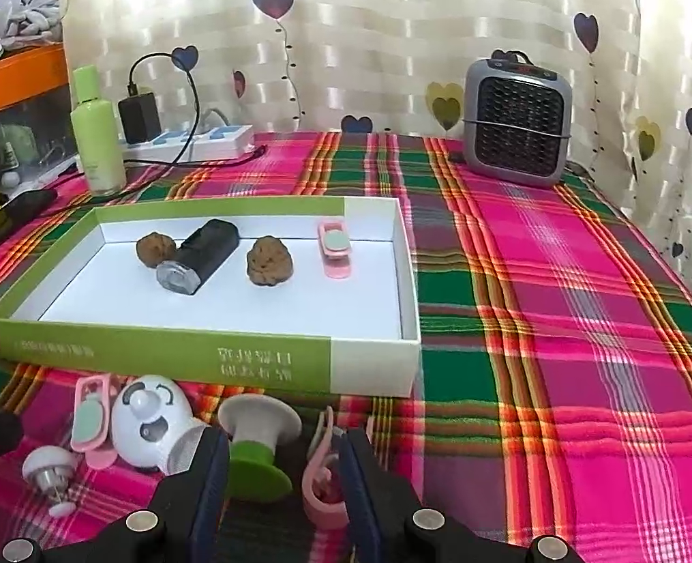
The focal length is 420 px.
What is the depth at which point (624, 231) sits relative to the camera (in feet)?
1.188

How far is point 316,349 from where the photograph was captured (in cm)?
17.4

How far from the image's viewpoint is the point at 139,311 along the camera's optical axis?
0.788 feet

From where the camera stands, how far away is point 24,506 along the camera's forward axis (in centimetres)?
12.5

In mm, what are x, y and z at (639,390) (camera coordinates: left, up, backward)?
(-172, -54, -193)

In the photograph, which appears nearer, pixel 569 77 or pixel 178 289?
pixel 178 289

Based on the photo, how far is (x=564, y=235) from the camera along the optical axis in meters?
0.340

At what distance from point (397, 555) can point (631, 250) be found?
0.380m

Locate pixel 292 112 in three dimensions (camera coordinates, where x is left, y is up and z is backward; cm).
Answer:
(7.3, 25.8, -60.0)

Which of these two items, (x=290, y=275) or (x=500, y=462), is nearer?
(x=500, y=462)

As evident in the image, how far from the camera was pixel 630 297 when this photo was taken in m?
0.267

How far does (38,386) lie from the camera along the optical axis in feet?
0.607

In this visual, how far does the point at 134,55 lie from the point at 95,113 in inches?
11.12

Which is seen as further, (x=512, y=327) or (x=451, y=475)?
(x=512, y=327)

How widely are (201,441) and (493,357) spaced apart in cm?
16.3

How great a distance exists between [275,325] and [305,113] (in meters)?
0.460

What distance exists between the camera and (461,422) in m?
0.179

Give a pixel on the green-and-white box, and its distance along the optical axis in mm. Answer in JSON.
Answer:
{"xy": [355, 366], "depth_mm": 179}
